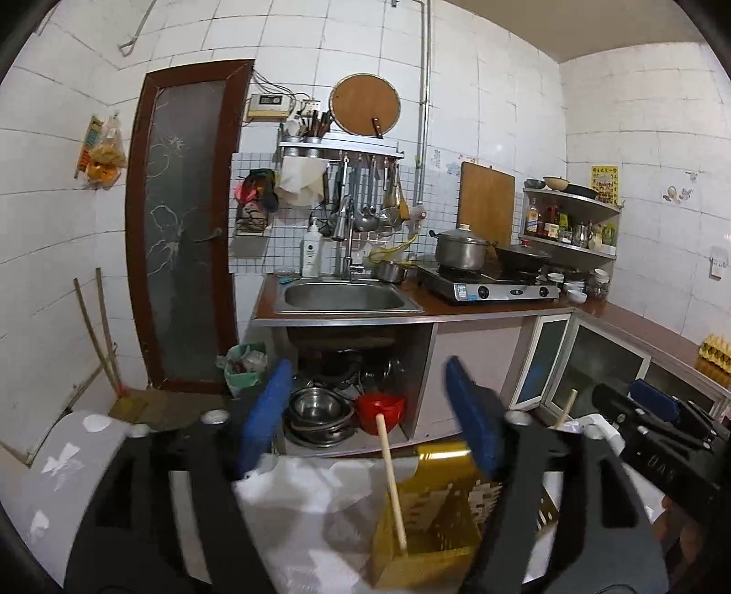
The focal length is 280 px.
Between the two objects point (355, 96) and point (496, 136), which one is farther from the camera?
point (496, 136)

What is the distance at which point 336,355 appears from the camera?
1373mm

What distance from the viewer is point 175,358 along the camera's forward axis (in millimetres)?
1352

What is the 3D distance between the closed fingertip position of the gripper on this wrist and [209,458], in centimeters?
8.5

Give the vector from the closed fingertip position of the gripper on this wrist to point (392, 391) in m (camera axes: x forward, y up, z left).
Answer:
(1.146, -0.440, -0.128)

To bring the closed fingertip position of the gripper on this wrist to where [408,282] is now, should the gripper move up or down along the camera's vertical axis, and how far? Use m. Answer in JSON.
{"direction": "up", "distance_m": 0.078}

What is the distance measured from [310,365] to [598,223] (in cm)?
204.0

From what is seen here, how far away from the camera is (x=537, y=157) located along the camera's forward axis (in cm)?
155.9

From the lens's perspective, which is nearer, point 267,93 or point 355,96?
point 267,93

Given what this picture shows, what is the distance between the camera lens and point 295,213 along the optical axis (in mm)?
1290

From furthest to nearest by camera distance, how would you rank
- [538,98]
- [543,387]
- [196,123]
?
[538,98] → [543,387] → [196,123]

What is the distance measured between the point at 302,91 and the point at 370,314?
113.0 cm

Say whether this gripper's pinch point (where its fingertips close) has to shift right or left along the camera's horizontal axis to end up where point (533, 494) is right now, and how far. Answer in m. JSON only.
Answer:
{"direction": "right", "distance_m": 0.042}

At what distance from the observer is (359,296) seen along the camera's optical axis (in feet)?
3.689

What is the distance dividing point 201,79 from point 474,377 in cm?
201.9

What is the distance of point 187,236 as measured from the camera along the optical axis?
1.197 metres

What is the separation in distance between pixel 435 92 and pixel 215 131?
1197 millimetres

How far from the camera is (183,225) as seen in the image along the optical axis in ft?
3.852

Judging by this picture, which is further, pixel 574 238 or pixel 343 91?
pixel 574 238

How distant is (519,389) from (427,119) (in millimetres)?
1519

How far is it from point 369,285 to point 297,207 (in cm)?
50.9

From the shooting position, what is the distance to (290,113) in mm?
1120

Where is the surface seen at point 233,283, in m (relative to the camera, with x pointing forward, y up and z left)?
(1.308, 0.041, 0.665)

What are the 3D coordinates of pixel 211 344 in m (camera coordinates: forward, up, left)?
(1.381, -0.297, 0.855)

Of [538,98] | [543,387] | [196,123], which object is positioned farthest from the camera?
[538,98]

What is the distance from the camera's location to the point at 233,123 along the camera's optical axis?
108.1 centimetres

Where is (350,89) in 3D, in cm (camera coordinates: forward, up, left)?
(115.4, 101.2, 7.6)
